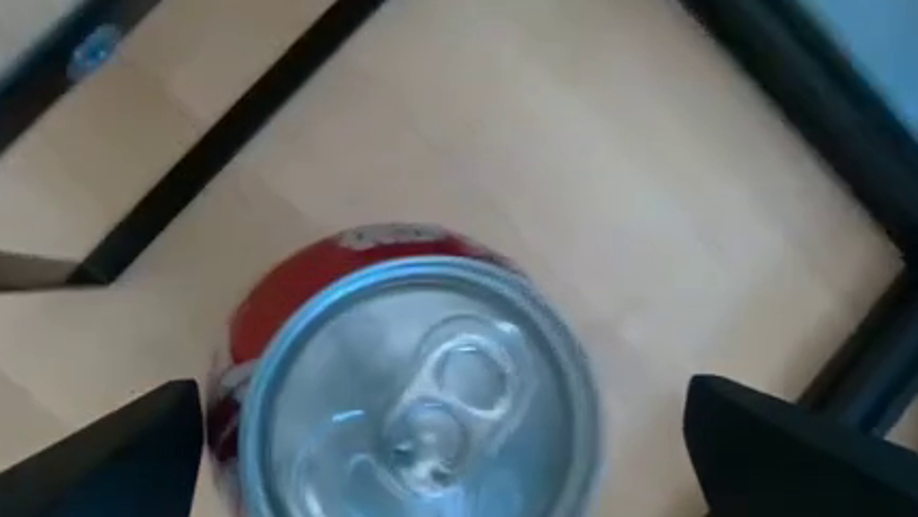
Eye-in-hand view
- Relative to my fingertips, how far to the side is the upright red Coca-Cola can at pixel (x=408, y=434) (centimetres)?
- 0.5 cm to the left.
